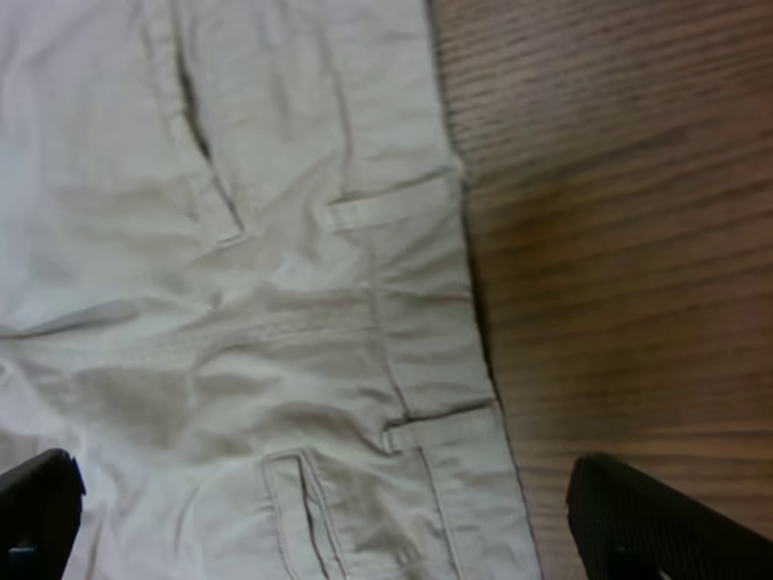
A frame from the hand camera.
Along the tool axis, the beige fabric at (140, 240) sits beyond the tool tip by 187 millimetres.
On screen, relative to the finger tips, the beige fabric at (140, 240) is higher.
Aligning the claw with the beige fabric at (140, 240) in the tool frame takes 97 millimetres left and 20 millimetres down.
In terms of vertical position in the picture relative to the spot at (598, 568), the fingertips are further up.
